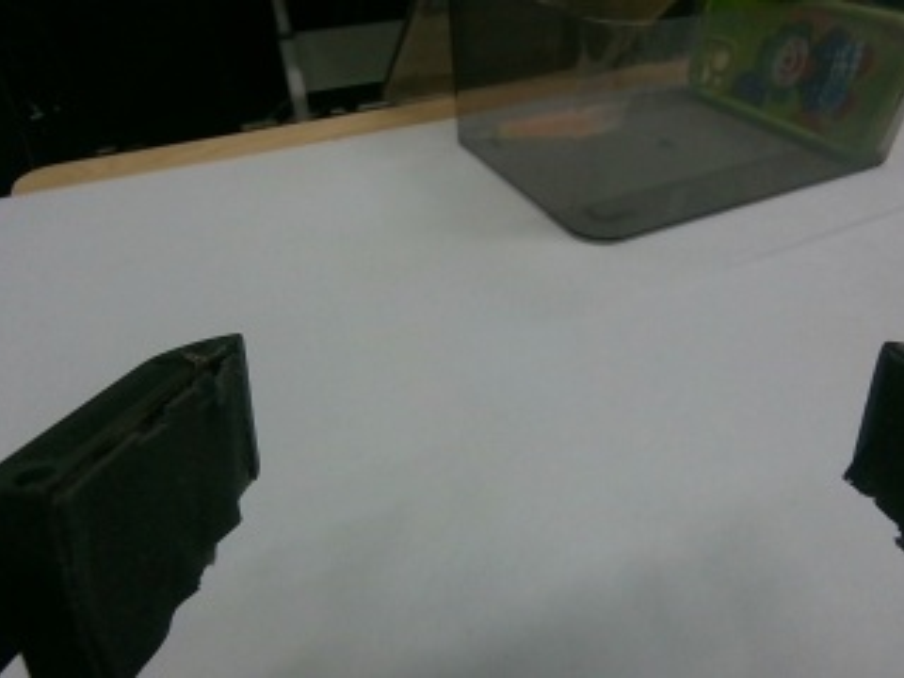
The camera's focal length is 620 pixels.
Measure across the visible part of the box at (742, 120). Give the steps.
Physical size ≈ 25.3 cm
Endpoints: (459, 120), (899, 120)
Apparent size = 899 - 459 = 440 px
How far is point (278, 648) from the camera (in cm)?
15.1
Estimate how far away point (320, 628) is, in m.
0.155
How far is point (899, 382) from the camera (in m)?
0.080
